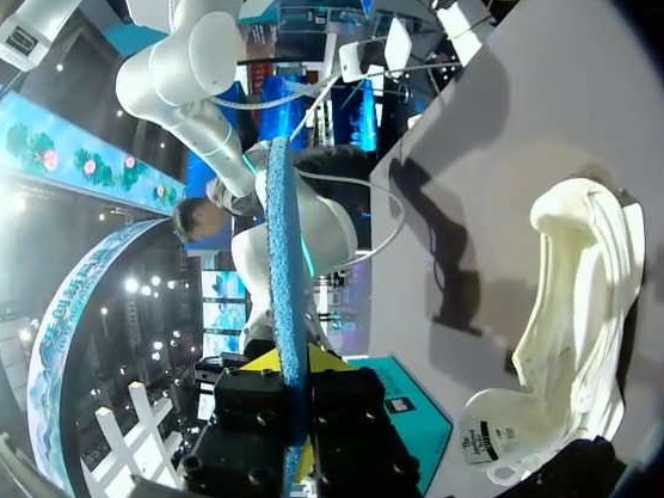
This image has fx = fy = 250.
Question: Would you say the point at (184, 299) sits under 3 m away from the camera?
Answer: no

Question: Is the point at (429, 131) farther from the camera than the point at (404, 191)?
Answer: no

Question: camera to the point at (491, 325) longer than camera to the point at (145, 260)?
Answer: no

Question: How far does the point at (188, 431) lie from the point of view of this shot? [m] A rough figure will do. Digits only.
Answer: 4.2

